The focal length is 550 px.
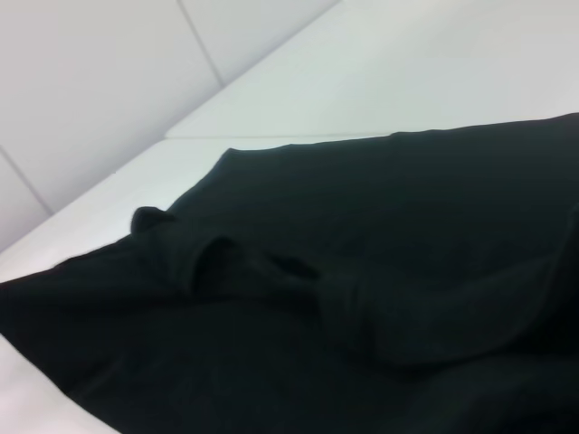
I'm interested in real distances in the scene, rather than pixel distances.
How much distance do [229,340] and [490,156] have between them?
267mm

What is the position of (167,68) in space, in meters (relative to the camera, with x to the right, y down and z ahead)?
(-0.230, -0.274, 0.999)

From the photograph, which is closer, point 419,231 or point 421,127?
point 419,231

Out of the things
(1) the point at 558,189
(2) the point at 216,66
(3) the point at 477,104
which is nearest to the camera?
(1) the point at 558,189

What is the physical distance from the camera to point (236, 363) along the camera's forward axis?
0.38m

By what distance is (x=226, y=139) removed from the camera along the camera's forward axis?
2.637 ft

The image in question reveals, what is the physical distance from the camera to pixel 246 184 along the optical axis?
610 millimetres

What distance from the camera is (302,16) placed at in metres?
1.18

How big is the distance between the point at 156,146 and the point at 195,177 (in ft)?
0.78

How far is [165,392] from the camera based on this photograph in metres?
0.39

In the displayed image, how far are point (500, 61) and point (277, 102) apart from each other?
1.111 ft

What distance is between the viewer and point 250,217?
0.55m

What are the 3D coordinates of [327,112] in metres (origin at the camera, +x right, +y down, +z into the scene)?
(0.043, -0.140, 0.721)

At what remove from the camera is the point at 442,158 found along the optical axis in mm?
496

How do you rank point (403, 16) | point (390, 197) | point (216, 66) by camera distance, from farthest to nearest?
point (216, 66) → point (403, 16) → point (390, 197)

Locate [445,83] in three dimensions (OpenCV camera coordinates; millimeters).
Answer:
(175, -157, 639)

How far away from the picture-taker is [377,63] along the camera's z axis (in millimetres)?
797

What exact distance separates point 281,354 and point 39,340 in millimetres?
238

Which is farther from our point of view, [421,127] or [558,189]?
[421,127]

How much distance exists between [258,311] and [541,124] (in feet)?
0.96

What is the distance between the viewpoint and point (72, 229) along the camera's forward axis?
76.1cm

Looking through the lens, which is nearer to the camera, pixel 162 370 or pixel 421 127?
pixel 162 370

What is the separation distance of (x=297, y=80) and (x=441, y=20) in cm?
23.8
